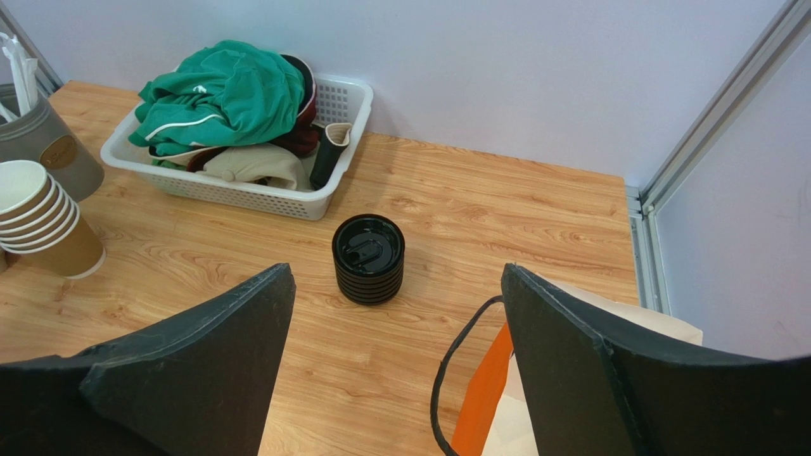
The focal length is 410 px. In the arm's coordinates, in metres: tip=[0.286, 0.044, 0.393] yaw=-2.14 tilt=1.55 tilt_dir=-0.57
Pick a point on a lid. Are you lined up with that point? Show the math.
Lid: at (367, 241)
Where the gripper would land if lowered straight down: below the image
Gap right in the image ≈ -0.034 m
Gap up in the image ≈ 0.233 m
Image right, in the arm's axes = (cos(yaw), sin(yaw)) = (cos(-2.14), sin(-2.14)) = (-0.539, -0.842)
Image up, in the arm's axes = (-sin(yaw), cos(yaw)) = (0.842, -0.539)
Move = gap right × image right + gap up × image up = -0.034 × (-0.539, -0.842) + 0.233 × (0.842, -0.539) = (0.215, -0.097) m
Target = tip + move = (0.286, 0.044) + (0.215, -0.097) = (0.501, -0.053) m
Distance to move = √(0.215² + (-0.097)²) = 0.236 m
Lined up (within 0.02 m)? 0.236 ≥ 0.02, so no
